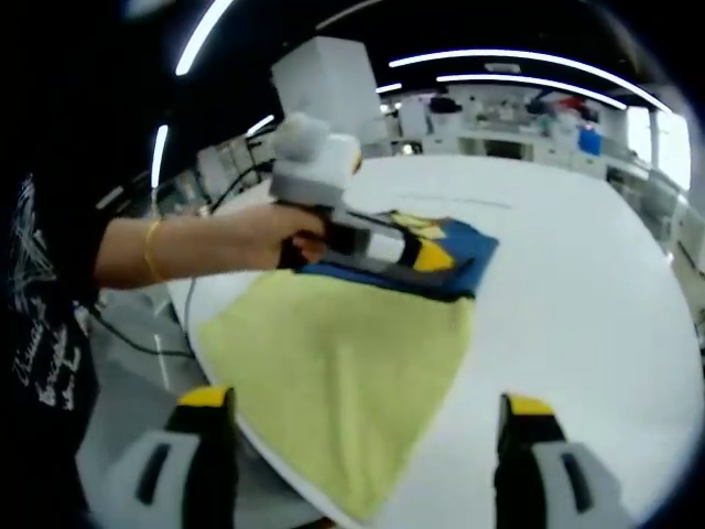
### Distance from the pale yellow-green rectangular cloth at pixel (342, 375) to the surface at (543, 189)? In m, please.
0.674

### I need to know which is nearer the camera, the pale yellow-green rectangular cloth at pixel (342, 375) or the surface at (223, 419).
surface at (223, 419)

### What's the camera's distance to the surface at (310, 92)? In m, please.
2.349

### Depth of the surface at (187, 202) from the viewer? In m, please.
3.772

